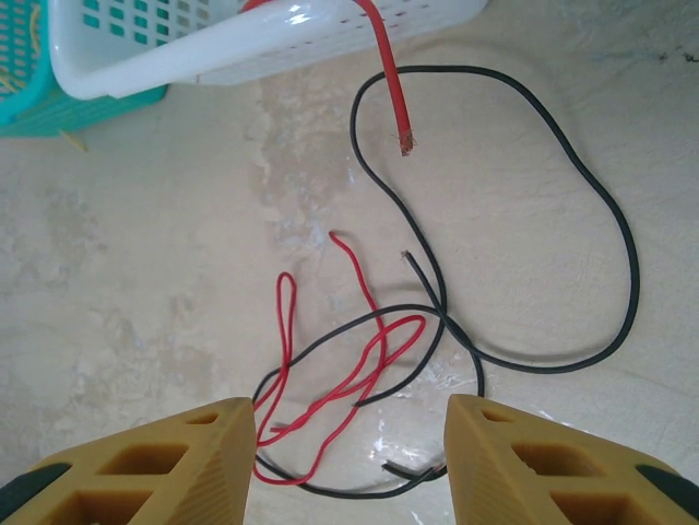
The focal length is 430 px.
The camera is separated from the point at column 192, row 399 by 347 mm.
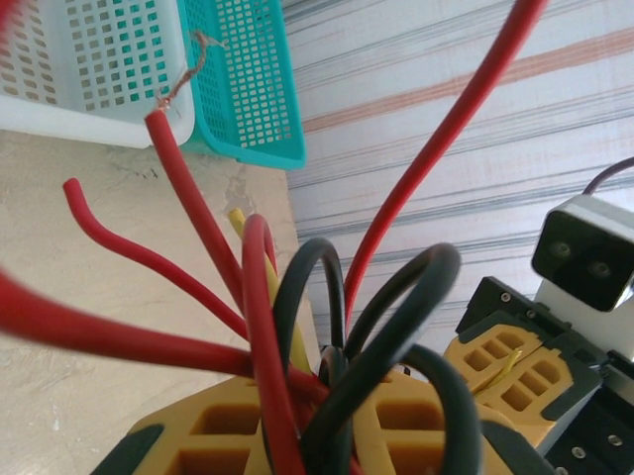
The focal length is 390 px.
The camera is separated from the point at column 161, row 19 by 322 mm.
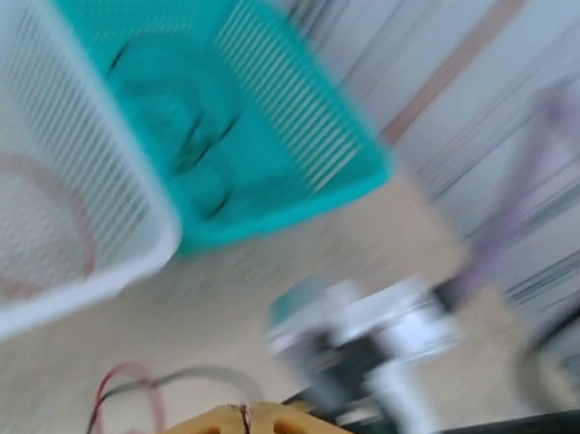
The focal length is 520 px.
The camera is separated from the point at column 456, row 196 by 789 mm.
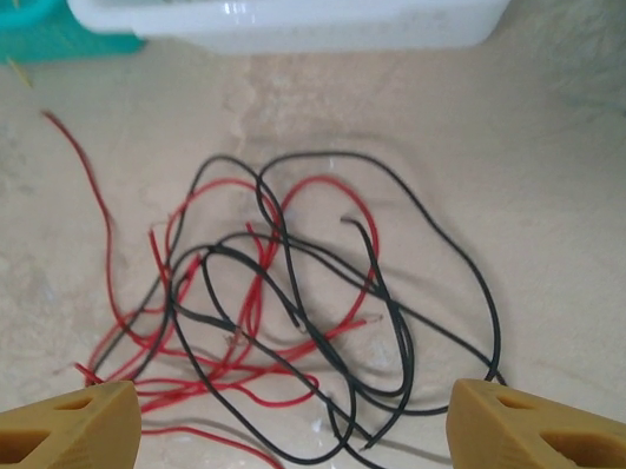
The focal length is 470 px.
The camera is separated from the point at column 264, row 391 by 290 mm.
